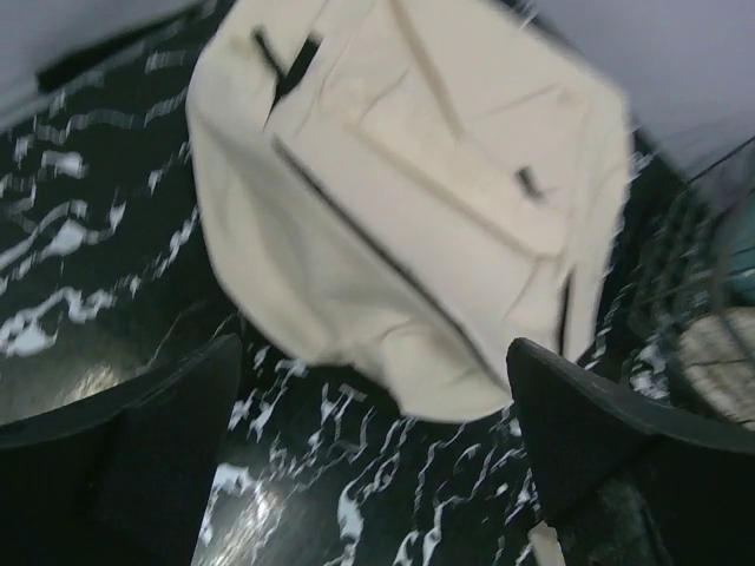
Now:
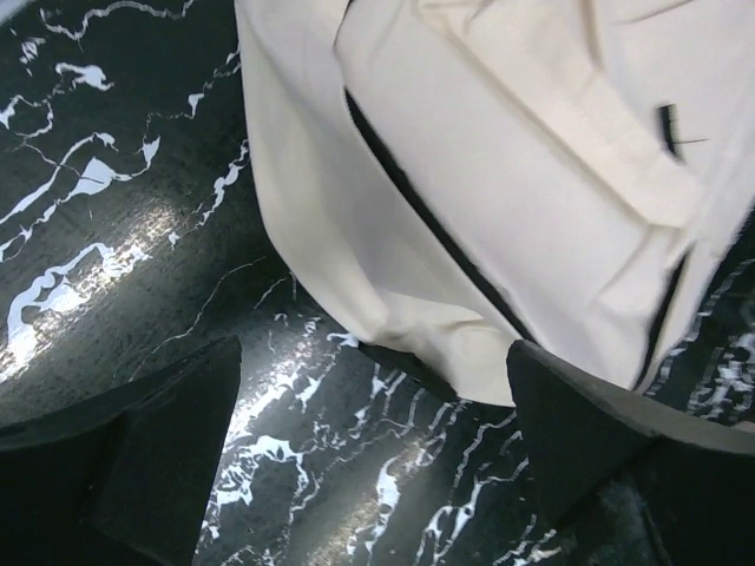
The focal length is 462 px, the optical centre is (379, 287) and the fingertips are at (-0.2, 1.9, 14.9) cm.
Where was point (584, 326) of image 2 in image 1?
[504, 336]
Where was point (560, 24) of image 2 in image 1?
[427, 112]
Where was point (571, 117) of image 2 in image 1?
[451, 176]
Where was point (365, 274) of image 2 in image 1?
[305, 301]
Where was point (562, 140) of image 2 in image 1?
[449, 195]
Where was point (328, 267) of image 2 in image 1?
[272, 298]
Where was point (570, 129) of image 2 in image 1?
[453, 185]
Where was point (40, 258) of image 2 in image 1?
[14, 304]
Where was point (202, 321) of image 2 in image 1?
[161, 354]
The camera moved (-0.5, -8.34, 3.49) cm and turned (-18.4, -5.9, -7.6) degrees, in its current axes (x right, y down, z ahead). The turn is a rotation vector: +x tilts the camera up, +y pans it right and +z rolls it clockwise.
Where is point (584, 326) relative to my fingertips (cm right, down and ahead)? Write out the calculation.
In image 1: (504, 336)
Lens distortion: small
With the camera's turn undone = (504, 336) rotated by (18.4, 5.9, 7.6) degrees = (561, 206)
Parallax in y = 206 - 326 = -120 px
Pixels from centre = 206 - 287 = -81 px
Depth = (focal length * move down - pixels from centre * move ahead) / parallax = (462 * (-8.34) - (-81) * 3.49) / (-120) = (-3853.08 - (-282.69)) / (-120) = -3570.39 / (-120) = 29.8 cm
Right of the camera ≈ 13.4 cm
Down from the camera ≈ 2.5 cm
From the fingertips = (right, down, depth) - fingertips = (13.4, 2.5, 29.8) - (-0.2, 1.9, 14.9) = (13.6, 0.6, 14.9) cm
Between the fingers? no
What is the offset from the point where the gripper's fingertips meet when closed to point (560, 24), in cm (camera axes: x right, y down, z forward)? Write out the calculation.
In image 1: (427, 112)
Lens distortion: small
With the camera's turn undone = (427, 112) rotated by (18.4, 5.9, 7.6) degrees = (531, -81)
Parallax in y = -81 - 24 = -105 px
Pixels from centre = -81 - 287 = -368 px
Depth = (focal length * move down - pixels from centre * move ahead) / parallax = (462 * (-8.34) - (-368) * 3.49) / (-105) = (-3853.08 - (-1284.32)) / (-105) = -2568.76 / (-105) = 24.5 cm
Right of the camera ≈ 9.8 cm
Down from the camera ≈ -14.2 cm
From the fingertips = (right, down, depth) - fingertips = (9.8, -14.2, 24.5) - (-0.2, 1.9, 14.9) = (10.0, -16.1, 9.6) cm
Between the fingers? no
